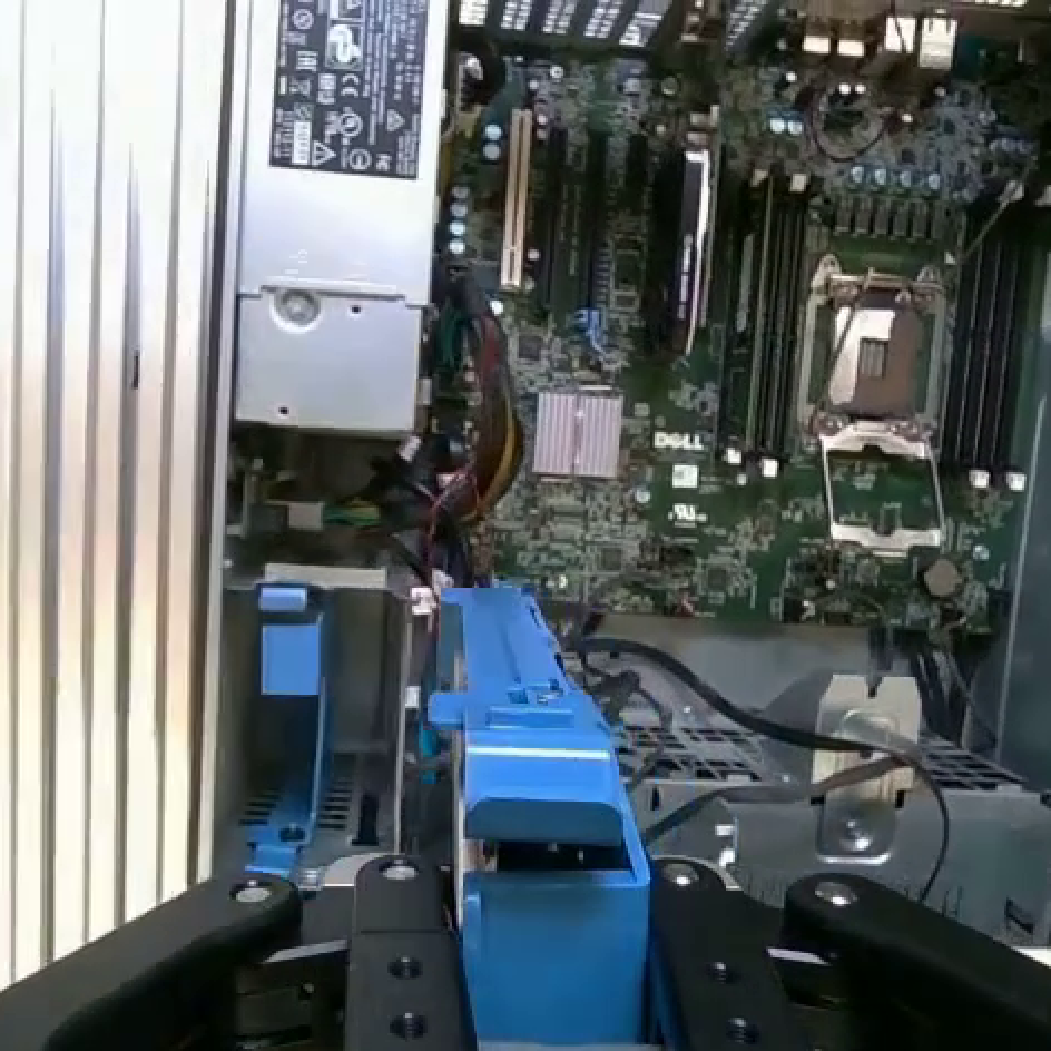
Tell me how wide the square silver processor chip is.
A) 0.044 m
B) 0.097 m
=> A) 0.044 m
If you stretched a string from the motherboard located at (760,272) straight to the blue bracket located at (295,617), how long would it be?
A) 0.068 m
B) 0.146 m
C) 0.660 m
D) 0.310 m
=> D) 0.310 m
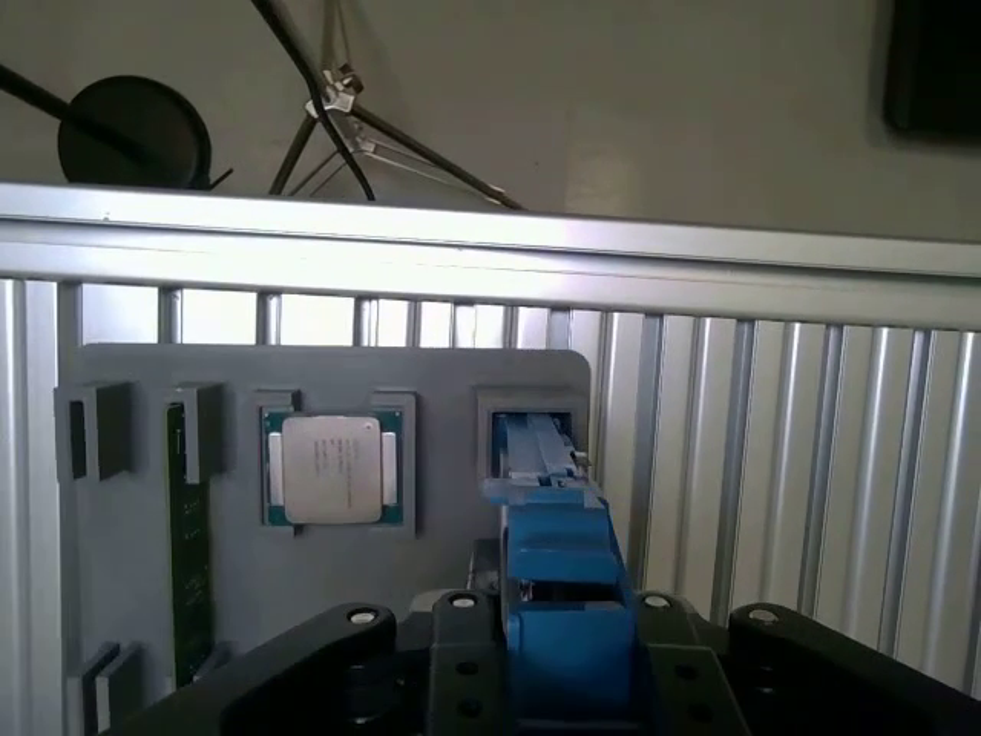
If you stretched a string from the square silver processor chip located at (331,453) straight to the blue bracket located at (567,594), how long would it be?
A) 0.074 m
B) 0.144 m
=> B) 0.144 m
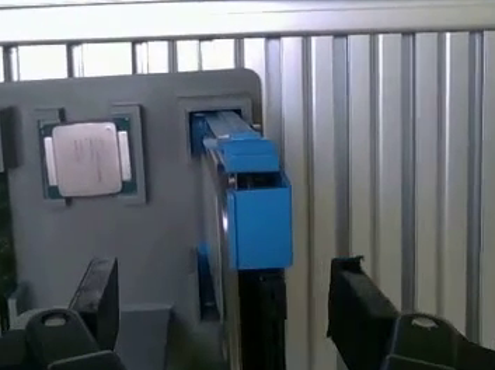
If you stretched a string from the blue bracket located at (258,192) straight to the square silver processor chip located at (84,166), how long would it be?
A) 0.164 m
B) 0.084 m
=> A) 0.164 m
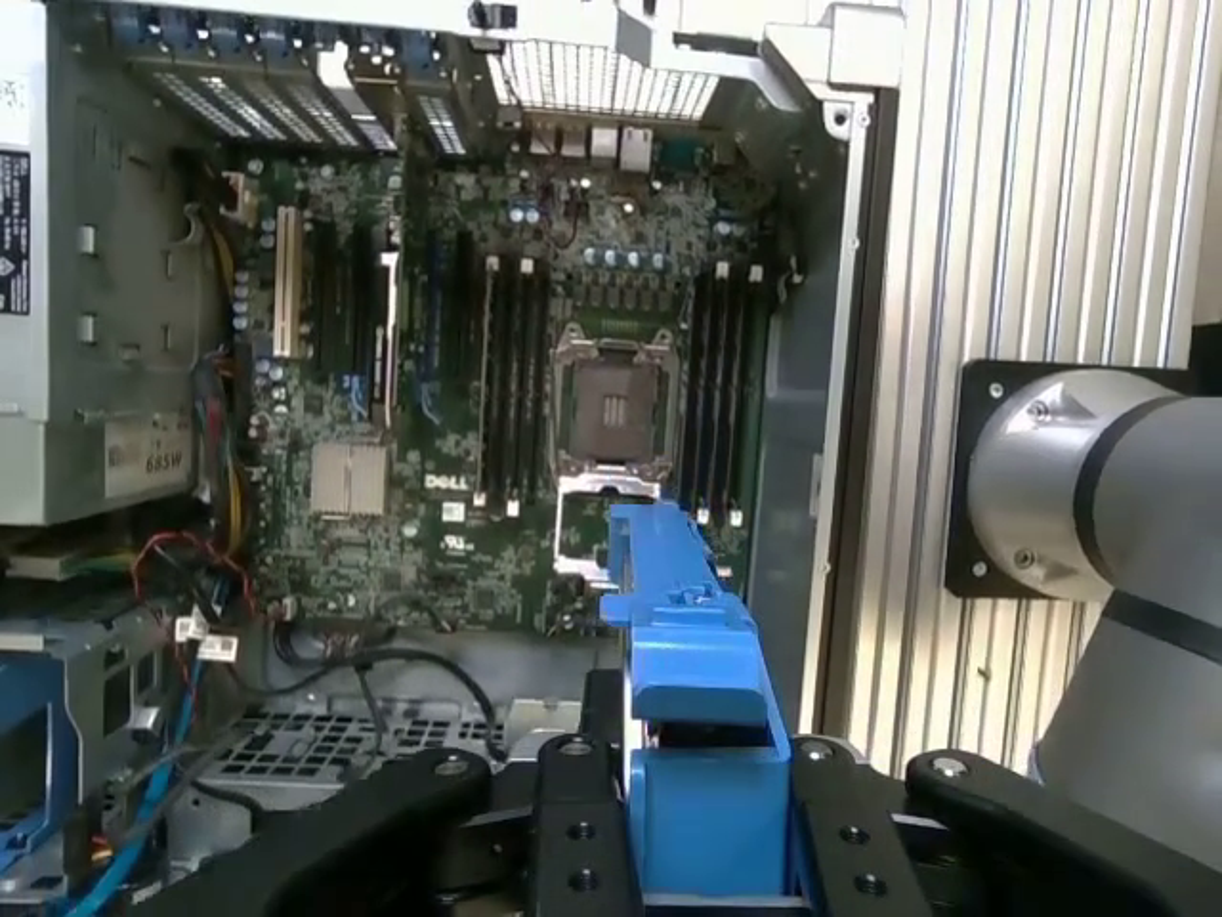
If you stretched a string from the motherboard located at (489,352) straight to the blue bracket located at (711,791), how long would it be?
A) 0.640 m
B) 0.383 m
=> B) 0.383 m
